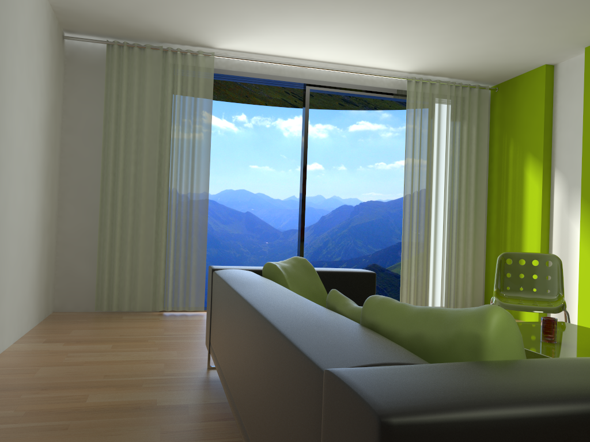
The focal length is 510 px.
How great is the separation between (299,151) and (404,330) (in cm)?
1075

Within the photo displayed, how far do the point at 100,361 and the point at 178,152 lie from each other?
2.41 m

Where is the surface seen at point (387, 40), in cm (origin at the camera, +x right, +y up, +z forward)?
(85, 166, 470)

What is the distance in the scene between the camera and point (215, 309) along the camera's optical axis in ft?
8.84

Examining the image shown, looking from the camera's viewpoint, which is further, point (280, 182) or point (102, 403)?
point (280, 182)

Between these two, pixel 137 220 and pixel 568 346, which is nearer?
pixel 568 346

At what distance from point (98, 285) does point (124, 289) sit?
0.24 meters

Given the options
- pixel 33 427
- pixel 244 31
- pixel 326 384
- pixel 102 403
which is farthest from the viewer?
pixel 244 31

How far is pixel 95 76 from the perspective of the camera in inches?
194

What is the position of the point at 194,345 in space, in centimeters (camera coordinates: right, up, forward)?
(-72, -90, 368)

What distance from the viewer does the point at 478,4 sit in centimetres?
391

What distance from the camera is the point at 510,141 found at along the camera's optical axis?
18.5 ft

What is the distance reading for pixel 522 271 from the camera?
12.8 ft

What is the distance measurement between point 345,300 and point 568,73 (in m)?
4.52

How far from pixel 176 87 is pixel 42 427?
11.8 ft

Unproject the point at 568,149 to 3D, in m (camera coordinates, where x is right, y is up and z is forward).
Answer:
(2.66, 0.70, 4.96)

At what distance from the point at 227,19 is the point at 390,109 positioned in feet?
25.7

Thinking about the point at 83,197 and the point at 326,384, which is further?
the point at 83,197

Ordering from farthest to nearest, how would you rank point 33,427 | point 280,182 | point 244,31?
1. point 280,182
2. point 244,31
3. point 33,427

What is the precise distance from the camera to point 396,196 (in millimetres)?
11557

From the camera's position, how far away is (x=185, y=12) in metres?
4.24

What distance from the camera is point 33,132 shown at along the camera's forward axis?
3846 mm

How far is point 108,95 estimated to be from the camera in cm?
488
